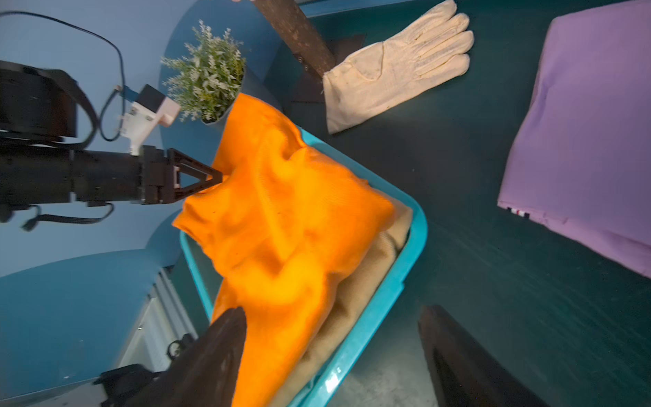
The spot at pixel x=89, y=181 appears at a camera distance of 24.3 centimetres.
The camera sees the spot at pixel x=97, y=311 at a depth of 55.4 centimetres.
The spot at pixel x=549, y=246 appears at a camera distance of 23.3 centimetres.
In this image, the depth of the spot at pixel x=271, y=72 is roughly 60.1 centimetres.
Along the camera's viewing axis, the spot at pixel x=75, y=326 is 53.5 centimetres out.
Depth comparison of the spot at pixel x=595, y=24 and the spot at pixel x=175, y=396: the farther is the spot at pixel x=595, y=24.
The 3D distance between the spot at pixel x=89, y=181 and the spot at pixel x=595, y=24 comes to 54.2 centimetres.
